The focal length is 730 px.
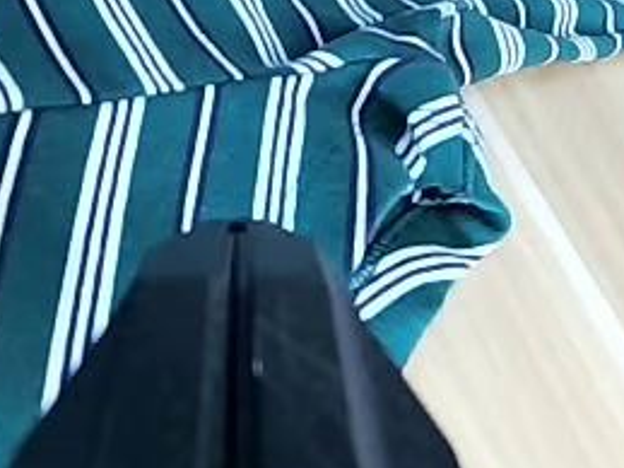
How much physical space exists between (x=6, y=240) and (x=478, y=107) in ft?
0.494

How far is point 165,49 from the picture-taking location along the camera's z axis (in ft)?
0.609

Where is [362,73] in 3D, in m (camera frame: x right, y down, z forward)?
(0.013, -0.043, 0.197)

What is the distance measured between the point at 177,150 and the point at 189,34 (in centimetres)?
4.3

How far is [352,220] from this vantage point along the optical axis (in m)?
0.176

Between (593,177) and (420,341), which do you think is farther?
(593,177)

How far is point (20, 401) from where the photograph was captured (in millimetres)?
130

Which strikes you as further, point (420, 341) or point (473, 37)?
point (473, 37)

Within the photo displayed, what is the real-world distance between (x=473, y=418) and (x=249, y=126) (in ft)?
0.277

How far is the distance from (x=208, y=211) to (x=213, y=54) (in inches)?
2.08

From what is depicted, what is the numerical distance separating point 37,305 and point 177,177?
0.144ft

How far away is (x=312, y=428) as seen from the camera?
0.214 ft

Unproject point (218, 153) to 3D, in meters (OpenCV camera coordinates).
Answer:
(-0.022, -0.019, 0.170)

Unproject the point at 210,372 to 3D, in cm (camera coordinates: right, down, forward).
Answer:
(-0.9, 1.3, 6.8)

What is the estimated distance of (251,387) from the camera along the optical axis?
0.220 ft

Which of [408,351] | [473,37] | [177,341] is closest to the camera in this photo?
[177,341]

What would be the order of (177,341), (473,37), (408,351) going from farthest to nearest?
1. (473,37)
2. (408,351)
3. (177,341)

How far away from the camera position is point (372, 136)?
18.9cm

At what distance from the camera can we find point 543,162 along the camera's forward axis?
23.5 centimetres

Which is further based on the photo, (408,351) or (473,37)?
(473,37)

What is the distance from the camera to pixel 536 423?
188 mm

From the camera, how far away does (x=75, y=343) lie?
139 mm

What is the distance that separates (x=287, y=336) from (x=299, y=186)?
0.106 metres
